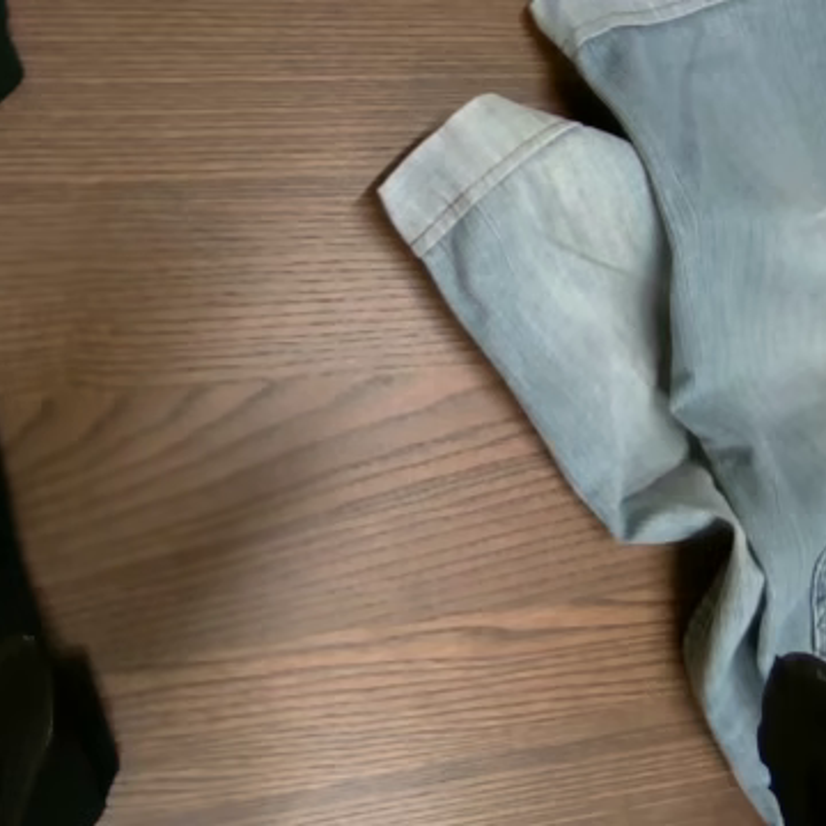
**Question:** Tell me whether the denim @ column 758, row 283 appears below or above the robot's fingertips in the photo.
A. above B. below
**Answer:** A.

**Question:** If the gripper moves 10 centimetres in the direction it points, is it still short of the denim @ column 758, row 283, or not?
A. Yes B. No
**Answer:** A.

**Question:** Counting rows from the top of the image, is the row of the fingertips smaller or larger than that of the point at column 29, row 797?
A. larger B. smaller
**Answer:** B.

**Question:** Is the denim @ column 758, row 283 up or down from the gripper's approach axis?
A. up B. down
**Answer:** B.

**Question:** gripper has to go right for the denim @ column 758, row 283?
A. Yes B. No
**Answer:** A.

